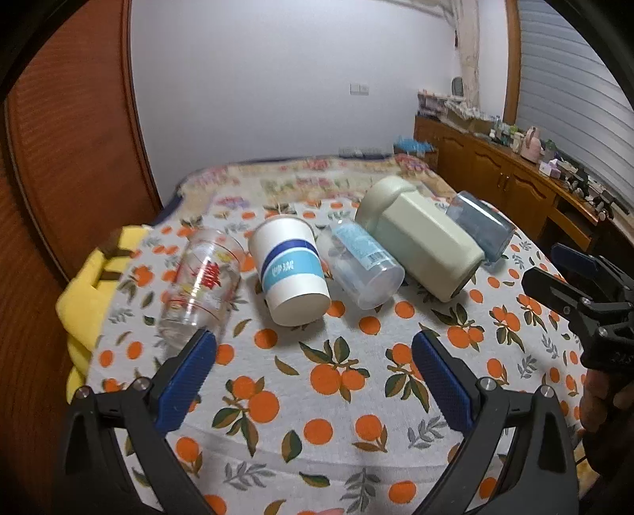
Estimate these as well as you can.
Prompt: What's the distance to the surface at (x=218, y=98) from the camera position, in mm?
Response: 1521 millimetres

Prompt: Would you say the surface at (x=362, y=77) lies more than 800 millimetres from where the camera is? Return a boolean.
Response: True

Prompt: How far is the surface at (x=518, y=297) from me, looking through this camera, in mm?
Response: 237 millimetres

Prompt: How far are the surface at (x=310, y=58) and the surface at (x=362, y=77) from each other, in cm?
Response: 48.4 centimetres

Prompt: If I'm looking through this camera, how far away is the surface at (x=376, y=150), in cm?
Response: 212.9 centimetres

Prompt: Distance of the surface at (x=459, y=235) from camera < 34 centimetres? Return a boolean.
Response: True

